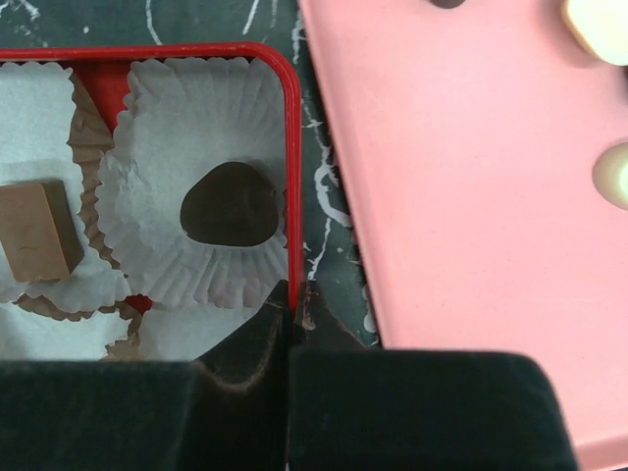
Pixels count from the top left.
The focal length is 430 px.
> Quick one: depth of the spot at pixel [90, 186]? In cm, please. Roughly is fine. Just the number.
15
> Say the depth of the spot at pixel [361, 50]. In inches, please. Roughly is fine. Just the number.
6
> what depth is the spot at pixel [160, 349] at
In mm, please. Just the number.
168
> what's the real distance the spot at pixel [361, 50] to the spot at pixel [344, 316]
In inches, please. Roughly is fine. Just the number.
4
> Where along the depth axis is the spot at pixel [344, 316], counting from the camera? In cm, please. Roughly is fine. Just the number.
19
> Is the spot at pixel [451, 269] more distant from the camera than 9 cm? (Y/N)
Y
